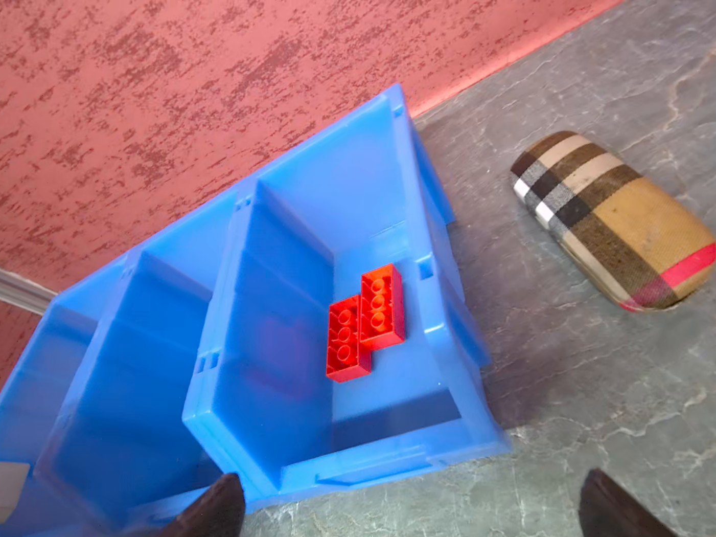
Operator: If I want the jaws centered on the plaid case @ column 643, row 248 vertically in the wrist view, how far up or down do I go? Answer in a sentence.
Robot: In the gripper frame, the plaid case's up/down displacement from the approach line is 2.1 centimeters up.
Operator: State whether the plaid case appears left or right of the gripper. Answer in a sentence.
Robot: With the gripper as reference, the plaid case sits to the right.
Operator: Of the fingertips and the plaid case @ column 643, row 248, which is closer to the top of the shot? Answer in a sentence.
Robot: The plaid case @ column 643, row 248 is nearer the top of the shot than the fingertips.
